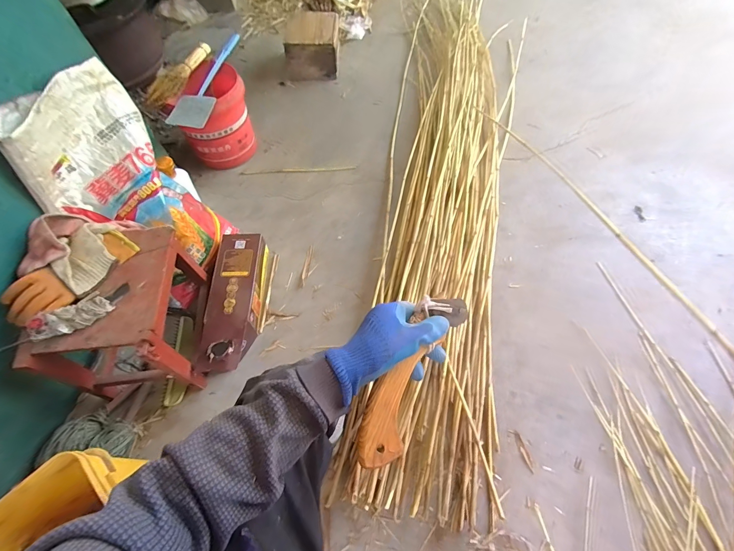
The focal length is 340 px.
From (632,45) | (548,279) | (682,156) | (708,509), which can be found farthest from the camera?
(632,45)

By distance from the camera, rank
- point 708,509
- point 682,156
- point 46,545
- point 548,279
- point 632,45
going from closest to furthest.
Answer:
point 46,545 → point 708,509 → point 548,279 → point 682,156 → point 632,45

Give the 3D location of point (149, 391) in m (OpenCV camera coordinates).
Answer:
(-0.540, 0.289, 0.846)

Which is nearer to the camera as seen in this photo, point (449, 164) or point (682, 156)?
point (449, 164)

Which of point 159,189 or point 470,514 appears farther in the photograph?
point 159,189

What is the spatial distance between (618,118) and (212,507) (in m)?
1.75

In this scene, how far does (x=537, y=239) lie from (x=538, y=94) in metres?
0.80

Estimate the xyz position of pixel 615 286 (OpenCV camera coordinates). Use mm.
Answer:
(739, 34, 1010)

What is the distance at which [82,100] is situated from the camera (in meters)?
0.77

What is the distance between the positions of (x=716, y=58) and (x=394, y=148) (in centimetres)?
166.2

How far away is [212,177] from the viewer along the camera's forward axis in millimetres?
1198

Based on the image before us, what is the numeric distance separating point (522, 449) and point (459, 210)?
2.191 feet

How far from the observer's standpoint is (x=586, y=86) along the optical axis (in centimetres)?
149.1

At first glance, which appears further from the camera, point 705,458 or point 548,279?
point 548,279

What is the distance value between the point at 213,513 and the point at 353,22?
2.05m

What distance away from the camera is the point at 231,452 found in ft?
1.08

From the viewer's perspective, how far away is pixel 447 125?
1.20 meters

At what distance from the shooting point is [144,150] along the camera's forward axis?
33.11 inches

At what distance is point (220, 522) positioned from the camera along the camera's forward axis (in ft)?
1.03

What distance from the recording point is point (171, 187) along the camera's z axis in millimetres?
902

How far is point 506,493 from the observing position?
2.529ft

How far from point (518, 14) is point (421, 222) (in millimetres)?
1586

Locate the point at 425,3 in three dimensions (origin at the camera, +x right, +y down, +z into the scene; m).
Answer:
(0.300, -1.390, 1.740)
